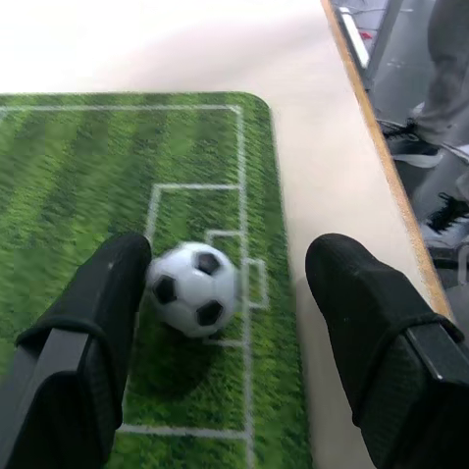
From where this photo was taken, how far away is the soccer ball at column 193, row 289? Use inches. Somewhere near 3.3 in.
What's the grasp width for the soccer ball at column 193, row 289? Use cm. Close to 2.1 cm.
